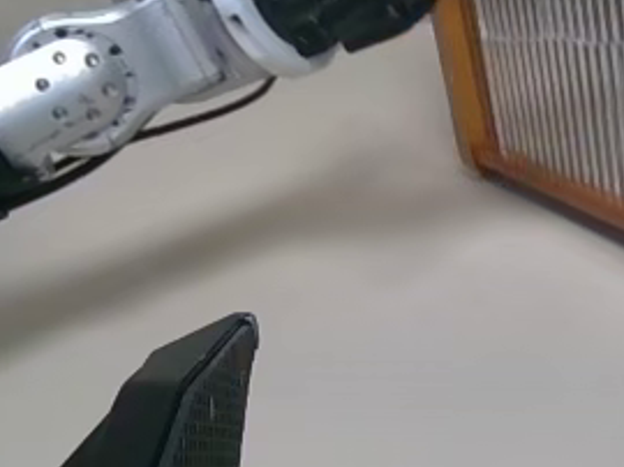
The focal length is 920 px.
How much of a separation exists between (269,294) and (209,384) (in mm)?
358

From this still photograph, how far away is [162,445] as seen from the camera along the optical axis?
0.080m

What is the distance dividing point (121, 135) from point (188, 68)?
4.2 centimetres

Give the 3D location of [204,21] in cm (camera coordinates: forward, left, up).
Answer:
(38.9, 4.2, 8.6)

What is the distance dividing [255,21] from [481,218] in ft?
0.533

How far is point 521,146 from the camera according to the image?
17.63 inches

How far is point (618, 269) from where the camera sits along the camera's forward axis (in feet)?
1.268

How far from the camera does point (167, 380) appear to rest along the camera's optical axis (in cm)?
8.9

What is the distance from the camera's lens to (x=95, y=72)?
392mm

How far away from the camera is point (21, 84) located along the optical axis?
390 millimetres

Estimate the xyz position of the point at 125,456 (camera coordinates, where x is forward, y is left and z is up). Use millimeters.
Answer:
(79, 15, -19)

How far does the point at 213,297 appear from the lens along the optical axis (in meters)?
0.460

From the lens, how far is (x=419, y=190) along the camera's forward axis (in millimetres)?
511

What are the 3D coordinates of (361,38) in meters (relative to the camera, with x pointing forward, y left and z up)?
(0.365, -0.020, 0.076)

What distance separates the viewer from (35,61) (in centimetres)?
39.1
